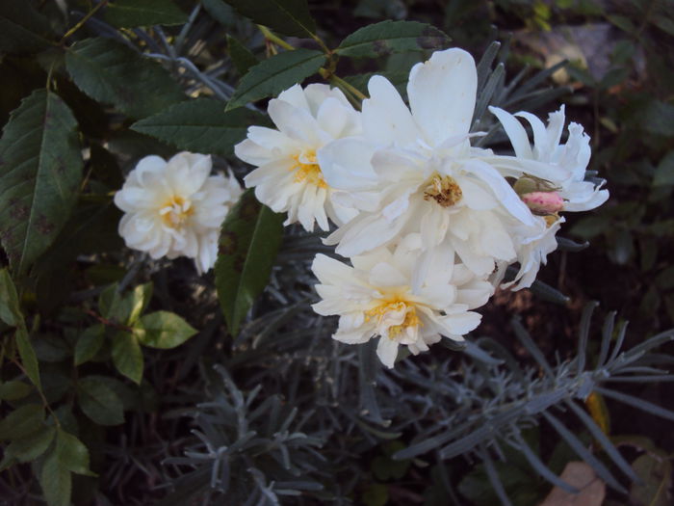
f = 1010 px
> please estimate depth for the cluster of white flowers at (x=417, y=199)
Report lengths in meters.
about 0.231 metres
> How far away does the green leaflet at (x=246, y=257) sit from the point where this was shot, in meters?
about 0.298 metres
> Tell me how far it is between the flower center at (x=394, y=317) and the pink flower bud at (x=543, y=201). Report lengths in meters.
about 0.046 metres
